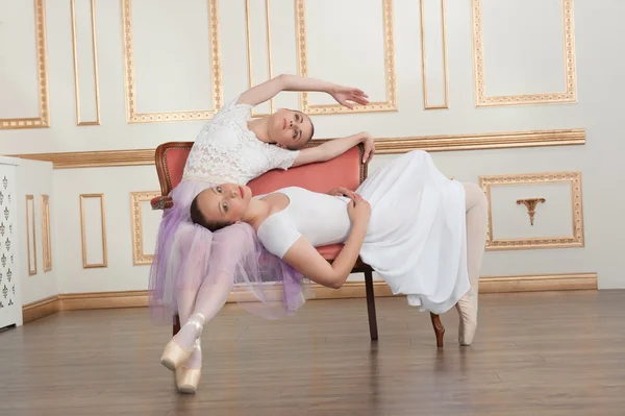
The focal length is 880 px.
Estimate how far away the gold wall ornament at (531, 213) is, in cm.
506.2
